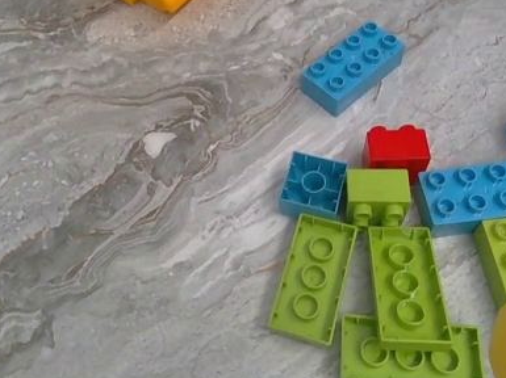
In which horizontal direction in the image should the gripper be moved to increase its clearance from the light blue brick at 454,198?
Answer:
Left.
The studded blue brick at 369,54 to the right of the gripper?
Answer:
Yes.
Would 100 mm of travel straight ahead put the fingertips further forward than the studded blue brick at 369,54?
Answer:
No.
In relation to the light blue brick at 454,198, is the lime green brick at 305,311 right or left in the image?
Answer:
Left.
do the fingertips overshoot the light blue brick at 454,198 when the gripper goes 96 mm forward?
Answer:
No.
